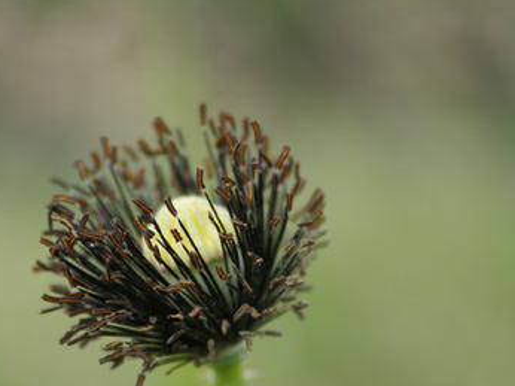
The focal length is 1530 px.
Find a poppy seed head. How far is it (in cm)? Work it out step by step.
Pixel: (182, 246)
Edge pixels: (45, 297), (322, 193)
Size in the image = √((322 - 45)² + (297 - 193)²) = 296 px
Physical size ≈ 2.6 cm
Distance from the camera = focal length · physical size / size in the image = 1530 · 2.6 / 296 = 13.4 cm
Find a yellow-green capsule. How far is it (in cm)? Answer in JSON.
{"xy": [192, 225], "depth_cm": 13.1}
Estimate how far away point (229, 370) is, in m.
0.132
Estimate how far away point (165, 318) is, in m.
0.131
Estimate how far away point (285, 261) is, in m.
0.133
